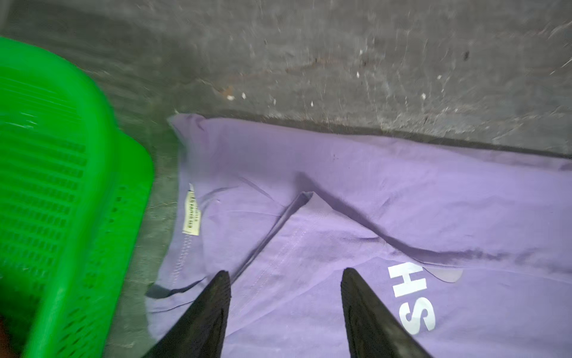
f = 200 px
1. Using clock directions with 12 straight ahead, is the green perforated basket at pixel 77,155 nearer 9 o'clock or 3 o'clock for someone in front of the camera facing it?
3 o'clock
2. To grab the label at pixel 191,213, should the operator jog the gripper to the right or left, as seen in the camera image?
left
3. A hand reaching in from which edge of the photo is more likely to knock the label at pixel 191,213, left or right?
left
